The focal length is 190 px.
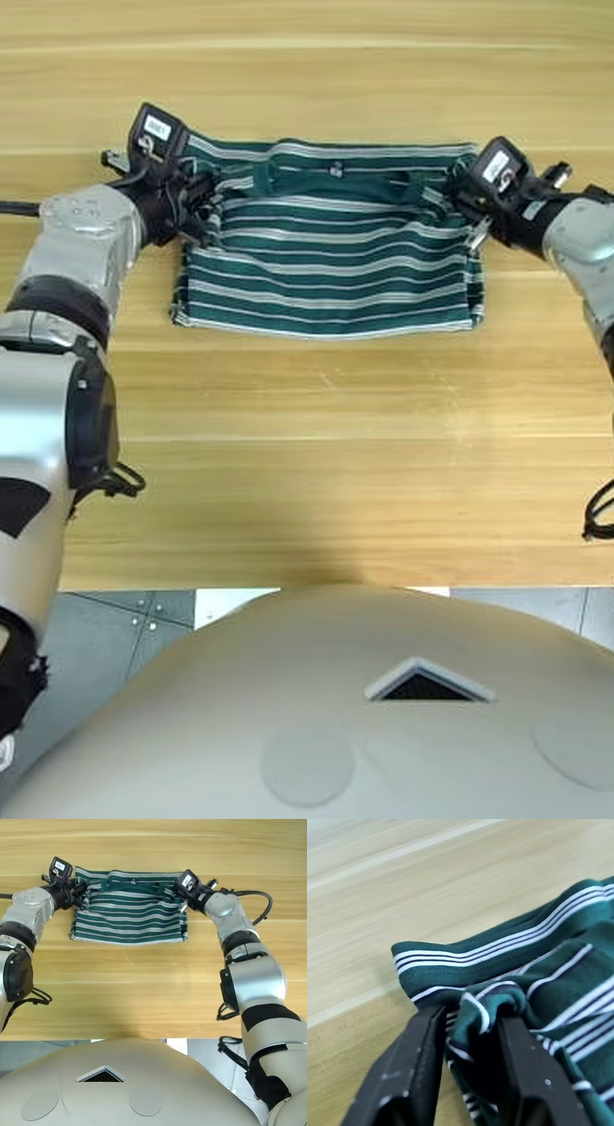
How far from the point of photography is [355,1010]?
11.4 cm

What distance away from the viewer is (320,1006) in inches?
4.64

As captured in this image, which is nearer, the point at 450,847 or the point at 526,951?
the point at 526,951

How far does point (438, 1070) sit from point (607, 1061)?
0.06 meters

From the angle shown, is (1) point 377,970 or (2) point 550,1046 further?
(1) point 377,970

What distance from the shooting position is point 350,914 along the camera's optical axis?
0.16m

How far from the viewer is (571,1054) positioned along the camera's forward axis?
7.3 cm

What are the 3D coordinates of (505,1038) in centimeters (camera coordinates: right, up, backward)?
(1.6, -2.3, -6.5)

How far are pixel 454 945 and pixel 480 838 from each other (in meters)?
0.14

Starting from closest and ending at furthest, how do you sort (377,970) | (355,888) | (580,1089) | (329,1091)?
1. (580,1089)
2. (329,1091)
3. (377,970)
4. (355,888)

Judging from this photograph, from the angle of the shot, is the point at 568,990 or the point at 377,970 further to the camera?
the point at 377,970

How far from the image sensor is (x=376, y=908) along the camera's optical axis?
0.16 m

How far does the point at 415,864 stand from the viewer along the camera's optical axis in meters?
0.19

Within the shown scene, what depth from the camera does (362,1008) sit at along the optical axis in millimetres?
115

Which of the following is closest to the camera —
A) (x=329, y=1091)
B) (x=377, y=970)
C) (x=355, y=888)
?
(x=329, y=1091)

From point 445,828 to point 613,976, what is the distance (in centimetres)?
21.9

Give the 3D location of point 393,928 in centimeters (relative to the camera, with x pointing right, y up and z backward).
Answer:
(-4.9, 3.2, -14.5)

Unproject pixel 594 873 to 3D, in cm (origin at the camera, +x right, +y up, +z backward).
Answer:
(10.5, 7.7, -15.5)

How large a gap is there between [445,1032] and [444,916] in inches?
3.66

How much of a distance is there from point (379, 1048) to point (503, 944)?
0.295ft

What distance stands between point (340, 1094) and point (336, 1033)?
32 mm

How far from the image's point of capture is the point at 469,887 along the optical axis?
0.16m

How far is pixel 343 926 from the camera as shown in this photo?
151mm
